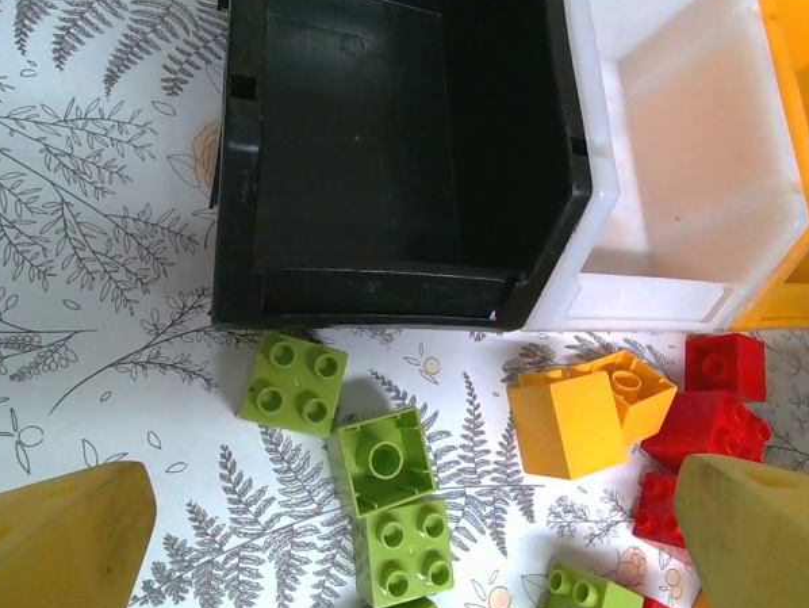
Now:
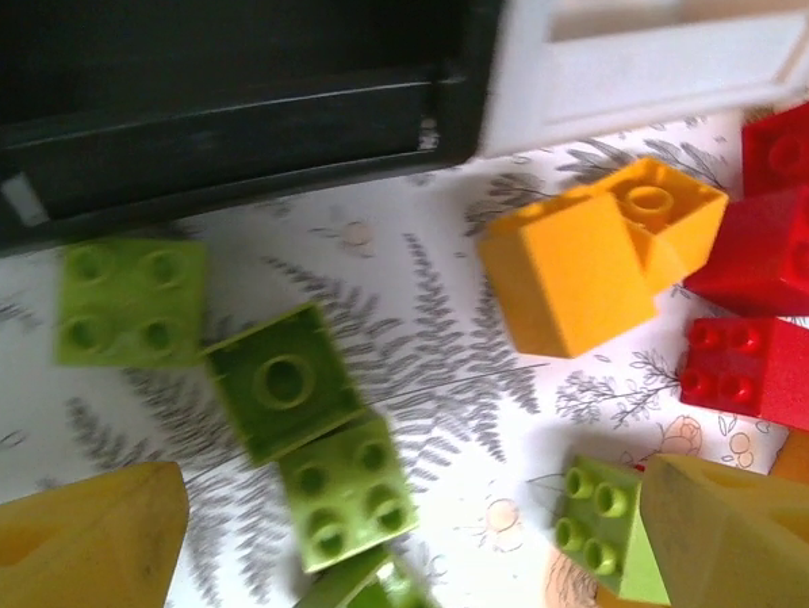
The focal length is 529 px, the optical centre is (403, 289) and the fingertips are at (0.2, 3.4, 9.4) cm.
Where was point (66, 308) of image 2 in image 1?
[261, 379]
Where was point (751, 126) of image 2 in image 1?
[692, 341]
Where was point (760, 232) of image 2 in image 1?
[695, 416]
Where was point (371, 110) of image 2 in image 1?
[470, 290]
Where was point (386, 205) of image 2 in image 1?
[454, 349]
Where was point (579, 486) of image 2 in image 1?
[560, 584]
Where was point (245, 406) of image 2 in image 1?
[359, 472]
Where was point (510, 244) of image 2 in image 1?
[537, 393]
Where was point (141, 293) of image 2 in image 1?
[312, 380]
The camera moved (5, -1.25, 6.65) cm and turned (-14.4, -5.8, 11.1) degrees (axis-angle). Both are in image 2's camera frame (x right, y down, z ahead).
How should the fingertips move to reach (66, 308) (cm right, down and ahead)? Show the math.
Match in image 1: (261, 379)
Lens distortion: small
Corrected for the turn = (261, 379) rotated by (14.4, 5.8, -11.1) degrees = (325, 265)
Disparity in x = 325 - 66 = 259 px
Pixels from centre = 325 - 403 = -78 px
Depth = (focal length * move right - pixels from centre * move ahead) / disparity = (529 * 5 - (-78) * 6.65) / 259 = (2645 - (-518.7)) / 259 = 3163.7 / 259 = 12.2 cm
Right of the camera = (x - centre x) * depth / focal length = (66 - 403) * 12.2 / 529 = -7.8 cm
Down from the camera = (y - centre y) * depth / focal length = (308 - 289) * 12.2 / 529 = 0.4 cm
Offset = (right, down, depth) - fingertips = (-7.8, 0.4, 12.2) - (0.2, 3.4, 9.4) = (-8.0, -3.0, 2.8) cm
Between the fingers? no
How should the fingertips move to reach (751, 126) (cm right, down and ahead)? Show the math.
Match in image 1: (692, 341)
Lens distortion: small, but the parallax is too slight for a reliable depth
Estimated depth ≈ 19.8 cm
Right of the camera ≈ 13.2 cm
Down from the camera ≈ -6.2 cm
Offset = (right, down, depth) - fingertips = (13.2, -6.2, 19.8) - (0.2, 3.4, 9.4) = (13.0, -9.6, 10.4) cm
Between the fingers? no
